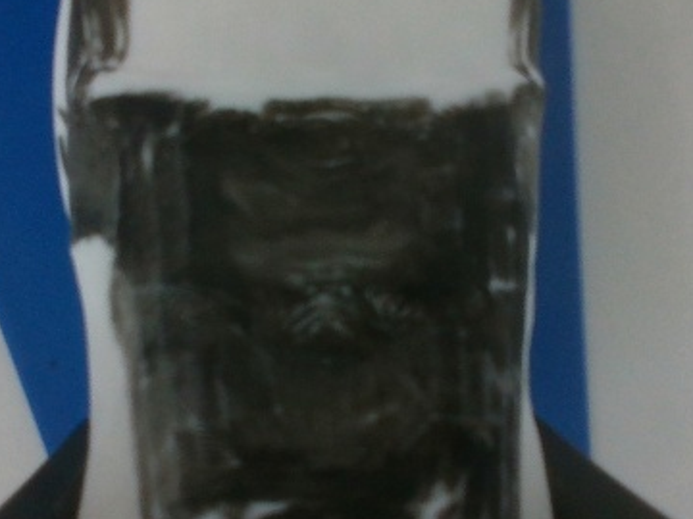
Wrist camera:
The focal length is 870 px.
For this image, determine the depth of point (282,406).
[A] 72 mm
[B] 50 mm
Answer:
[A]
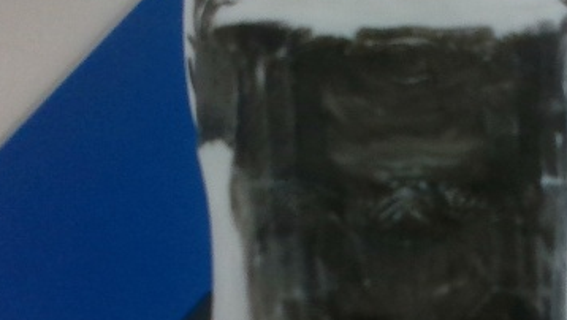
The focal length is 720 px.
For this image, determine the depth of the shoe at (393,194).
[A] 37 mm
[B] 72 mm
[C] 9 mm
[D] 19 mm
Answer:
[B]
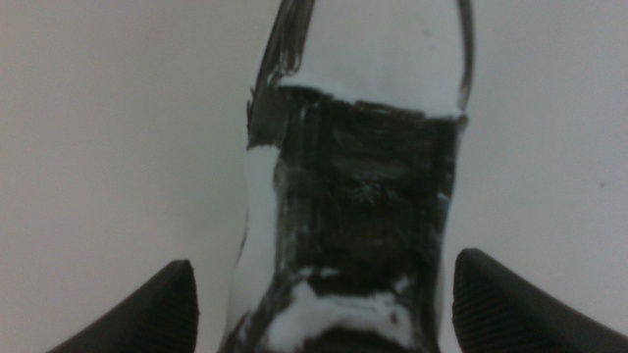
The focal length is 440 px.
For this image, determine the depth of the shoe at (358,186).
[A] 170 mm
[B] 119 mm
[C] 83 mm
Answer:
[C]
